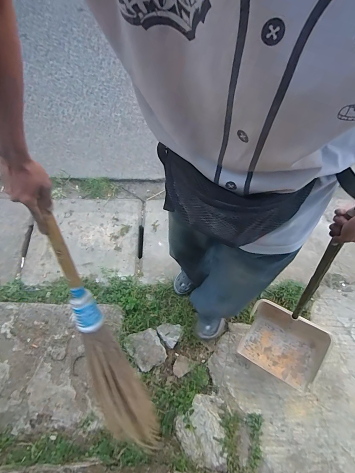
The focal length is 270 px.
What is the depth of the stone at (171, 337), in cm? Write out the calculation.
Endpoints: (156, 331), (183, 331)
Real size ≈ 11.5 cm
Size in the image = 183 - 156 = 27 px
Depth = focal length * real size / size in the image = 270 * 11.5 / 27 = 115.0 cm
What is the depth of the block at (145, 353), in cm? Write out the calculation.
Endpoints: (129, 334), (148, 371)
Real size ≈ 17.7 cm
Size in the image = sqrt((148 - 129)^2 + (371 - 334)^2) = 42 px
Depth = focal length * real size / size in the image = 270 * 17.7 / 42 = 113.8 cm
